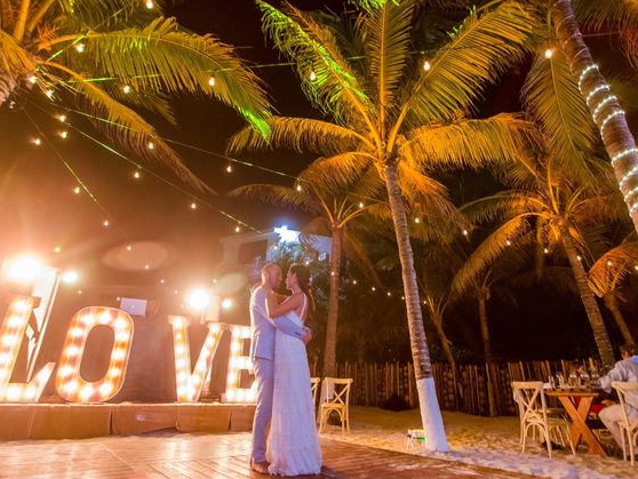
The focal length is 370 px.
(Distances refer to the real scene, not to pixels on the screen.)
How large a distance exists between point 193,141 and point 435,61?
6.16 m

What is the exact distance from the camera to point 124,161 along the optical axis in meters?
10.1

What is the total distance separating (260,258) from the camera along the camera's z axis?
22858 millimetres

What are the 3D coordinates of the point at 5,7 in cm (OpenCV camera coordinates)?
(-416, -308, 521)

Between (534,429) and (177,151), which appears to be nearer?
(534,429)

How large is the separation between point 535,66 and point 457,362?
13520 millimetres

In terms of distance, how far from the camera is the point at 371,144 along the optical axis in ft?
25.8

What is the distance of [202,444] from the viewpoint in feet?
17.0

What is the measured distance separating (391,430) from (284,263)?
11.1 m

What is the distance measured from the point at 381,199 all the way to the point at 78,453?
10.1 metres

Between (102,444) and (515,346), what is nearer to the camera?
(102,444)

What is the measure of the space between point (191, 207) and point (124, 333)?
6.05m

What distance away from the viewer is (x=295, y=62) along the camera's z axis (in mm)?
7573

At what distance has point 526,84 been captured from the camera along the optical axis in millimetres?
6723

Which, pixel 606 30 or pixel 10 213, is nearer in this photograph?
pixel 606 30

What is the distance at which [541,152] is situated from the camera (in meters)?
9.55

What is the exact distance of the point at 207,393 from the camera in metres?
7.85

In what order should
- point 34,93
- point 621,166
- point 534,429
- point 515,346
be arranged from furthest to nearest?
1. point 515,346
2. point 34,93
3. point 534,429
4. point 621,166

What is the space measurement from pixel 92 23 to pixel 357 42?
18.0 feet

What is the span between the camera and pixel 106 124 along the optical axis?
7.75 meters

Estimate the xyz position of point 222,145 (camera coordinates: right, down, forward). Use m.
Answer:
(-2.55, -2.49, 10.12)

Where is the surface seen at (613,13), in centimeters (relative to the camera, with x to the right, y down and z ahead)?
(451, -347, 553)

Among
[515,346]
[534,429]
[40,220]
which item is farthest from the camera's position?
[515,346]
